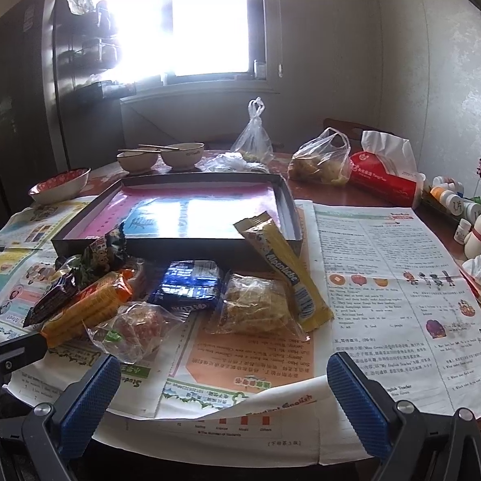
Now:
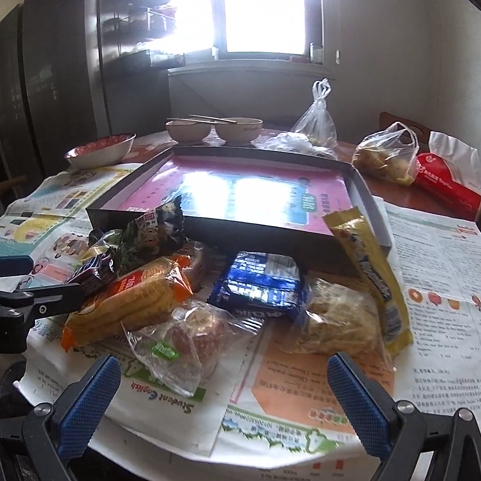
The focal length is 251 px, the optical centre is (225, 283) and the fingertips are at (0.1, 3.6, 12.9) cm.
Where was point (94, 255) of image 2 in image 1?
[60, 276]
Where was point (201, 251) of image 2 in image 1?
[142, 265]
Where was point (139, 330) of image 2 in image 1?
[96, 326]
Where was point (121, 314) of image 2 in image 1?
[82, 317]
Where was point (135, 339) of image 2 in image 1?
[93, 332]
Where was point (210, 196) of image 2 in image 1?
[156, 219]
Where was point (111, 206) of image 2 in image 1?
[71, 236]
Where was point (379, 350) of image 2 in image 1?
[290, 324]
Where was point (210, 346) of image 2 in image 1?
[148, 332]
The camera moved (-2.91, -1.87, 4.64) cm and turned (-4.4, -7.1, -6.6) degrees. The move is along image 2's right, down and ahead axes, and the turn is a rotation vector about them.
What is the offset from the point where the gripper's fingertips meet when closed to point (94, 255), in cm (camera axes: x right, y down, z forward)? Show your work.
In image 1: (60, 276)
Lens distortion: too large to triangulate
Depth by eye ~ 18.8 cm
Right of the camera ~ -10.9 cm
Down from the camera ~ -2.3 cm
Offset = (right, down, depth) - fingertips = (-10.9, -2.3, 18.8) - (0.1, 3.6, 12.9) = (-11.0, -5.9, 5.9) cm
Would closing now pinch that exact spot? no
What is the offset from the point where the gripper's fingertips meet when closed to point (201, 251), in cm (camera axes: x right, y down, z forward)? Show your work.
In image 1: (142, 265)
Lens distortion: too large to triangulate
Depth by eye ~ 19.8 cm
Right of the camera = (x - centre x) * depth / focal length = (201 - 225) * 19.8 / 251 = -1.9 cm
Down from the camera = (y - centre y) * depth / focal length = (251 - 283) * 19.8 / 251 = -2.5 cm
Offset = (right, down, depth) - fingertips = (-1.9, -2.5, 19.8) - (0.1, 3.6, 12.9) = (-2.0, -6.1, 6.9) cm
Would closing now pinch that exact spot? no
